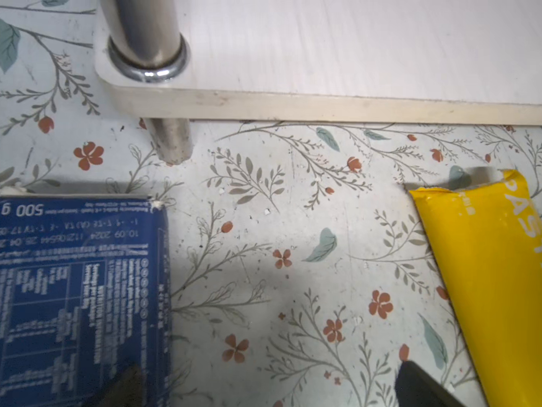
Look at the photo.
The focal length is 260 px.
Sideways distance, fingertips to the narrow blue box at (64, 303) in mm?
Left by 80 millimetres.
Gripper vs the narrow blue box in the camera picture: move up or move down to point straight at it?
Up.
What is the depth gap between the gripper fingertips and the narrow blue box, along the approach direction only in mm?
15 millimetres.
